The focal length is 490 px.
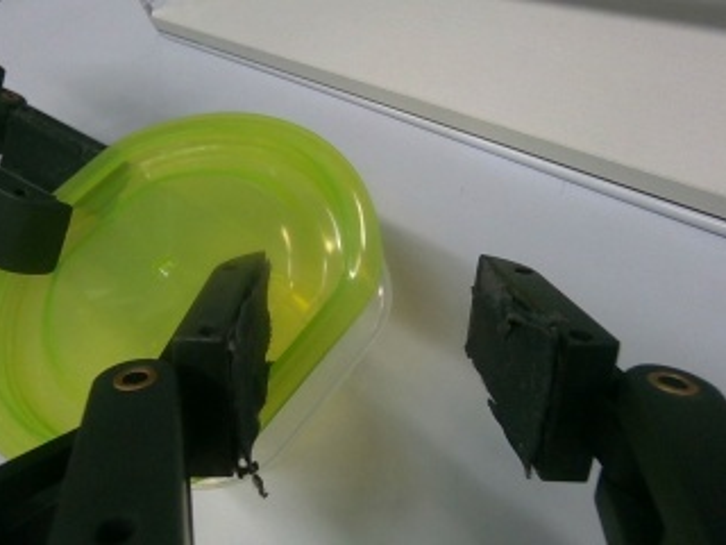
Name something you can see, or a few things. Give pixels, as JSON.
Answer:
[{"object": "lid", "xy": [157, 273]}]

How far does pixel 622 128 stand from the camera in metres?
0.180

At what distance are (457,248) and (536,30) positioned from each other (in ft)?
0.362

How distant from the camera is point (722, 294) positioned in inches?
6.16

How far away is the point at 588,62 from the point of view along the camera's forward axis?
201 mm

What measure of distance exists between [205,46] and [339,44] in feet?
0.314

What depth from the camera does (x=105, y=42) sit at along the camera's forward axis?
1.038 feet

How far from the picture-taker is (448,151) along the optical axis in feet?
0.683

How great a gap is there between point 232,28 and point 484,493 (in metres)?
0.260

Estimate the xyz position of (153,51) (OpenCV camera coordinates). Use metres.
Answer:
(-0.132, -0.139, 0.298)

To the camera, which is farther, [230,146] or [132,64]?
[132,64]

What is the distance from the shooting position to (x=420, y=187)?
19.9cm

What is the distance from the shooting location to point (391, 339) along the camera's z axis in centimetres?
16.5

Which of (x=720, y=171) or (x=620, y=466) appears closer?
(x=620, y=466)

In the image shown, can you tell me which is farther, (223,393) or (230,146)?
(230,146)

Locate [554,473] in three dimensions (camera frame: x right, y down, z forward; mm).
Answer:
(32, 33, 84)

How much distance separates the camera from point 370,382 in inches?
6.21

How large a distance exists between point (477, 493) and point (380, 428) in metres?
0.032
